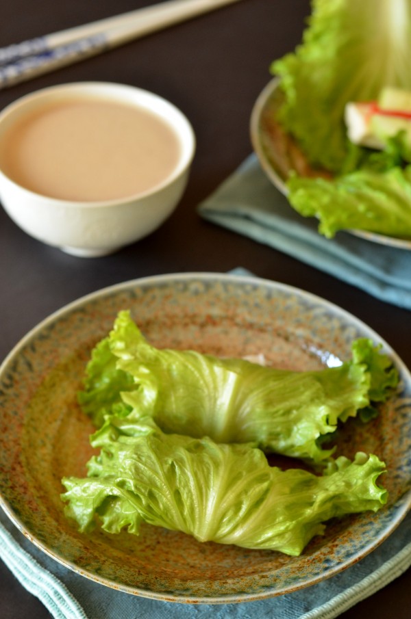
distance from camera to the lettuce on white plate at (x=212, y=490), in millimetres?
543
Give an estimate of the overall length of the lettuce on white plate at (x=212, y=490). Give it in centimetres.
14.5
